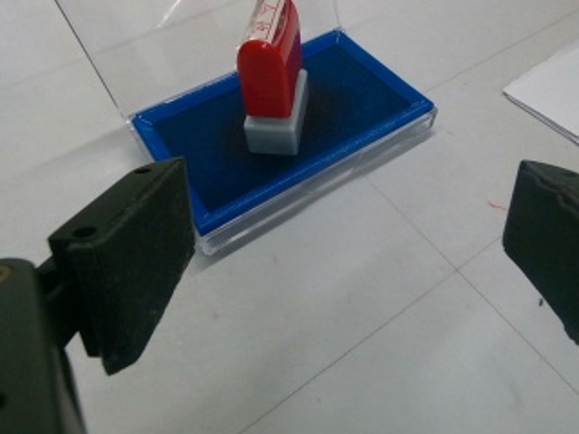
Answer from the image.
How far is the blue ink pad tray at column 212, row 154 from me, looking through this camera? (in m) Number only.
0.191
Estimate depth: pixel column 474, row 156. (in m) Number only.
0.196
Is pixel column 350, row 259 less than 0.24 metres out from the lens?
yes
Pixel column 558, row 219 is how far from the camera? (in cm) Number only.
7.6
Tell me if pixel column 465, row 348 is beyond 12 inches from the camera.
no
